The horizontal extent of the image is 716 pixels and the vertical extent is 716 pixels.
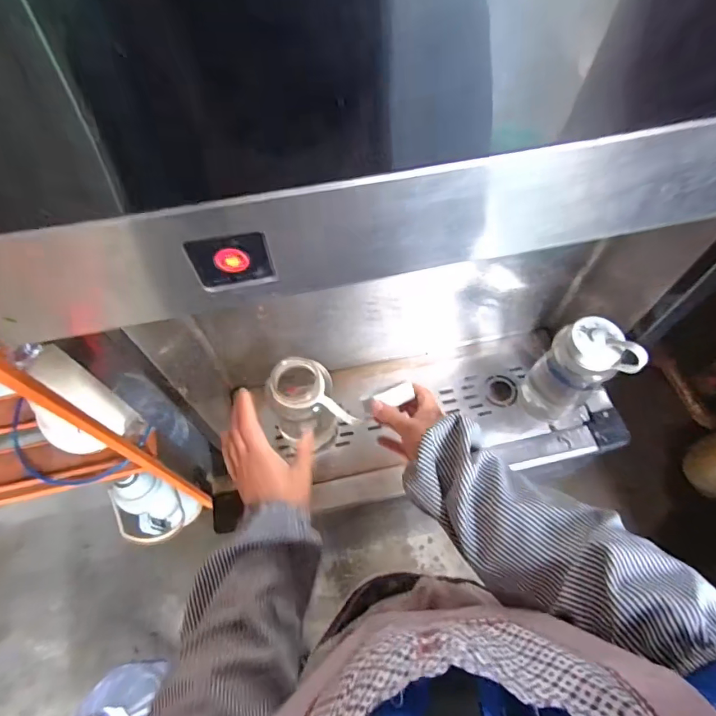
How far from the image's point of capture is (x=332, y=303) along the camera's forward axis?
724mm

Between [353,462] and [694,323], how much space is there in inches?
46.76

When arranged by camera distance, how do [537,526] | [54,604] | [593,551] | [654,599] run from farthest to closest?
[54,604] → [537,526] → [593,551] → [654,599]

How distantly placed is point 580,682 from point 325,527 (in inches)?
43.92

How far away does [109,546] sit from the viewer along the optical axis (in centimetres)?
138.5

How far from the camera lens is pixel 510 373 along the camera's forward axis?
2.493 feet

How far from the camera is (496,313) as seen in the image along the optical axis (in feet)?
2.65

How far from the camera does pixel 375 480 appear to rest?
26.95 inches

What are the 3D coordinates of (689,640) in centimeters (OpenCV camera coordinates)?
(21.2, 18.1, 28.8)

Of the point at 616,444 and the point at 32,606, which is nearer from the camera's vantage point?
the point at 616,444

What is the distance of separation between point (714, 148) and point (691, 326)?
1329 mm

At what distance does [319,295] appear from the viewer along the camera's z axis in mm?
716

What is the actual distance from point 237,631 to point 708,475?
1.39 metres

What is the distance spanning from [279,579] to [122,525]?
917 millimetres

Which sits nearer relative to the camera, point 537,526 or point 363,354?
point 537,526

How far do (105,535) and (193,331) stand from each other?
1.13m

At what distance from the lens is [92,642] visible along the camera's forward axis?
1.28 m

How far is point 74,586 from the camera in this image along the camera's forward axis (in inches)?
51.66

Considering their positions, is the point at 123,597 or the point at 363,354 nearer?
the point at 363,354

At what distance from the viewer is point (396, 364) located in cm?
79.4

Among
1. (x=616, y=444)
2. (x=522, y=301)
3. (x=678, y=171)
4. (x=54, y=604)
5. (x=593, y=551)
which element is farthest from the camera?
(x=54, y=604)

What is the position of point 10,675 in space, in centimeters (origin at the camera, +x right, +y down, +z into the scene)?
(-89.3, 81.6, 115.8)

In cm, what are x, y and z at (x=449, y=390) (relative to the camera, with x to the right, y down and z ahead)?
(15.1, 5.4, 74.7)
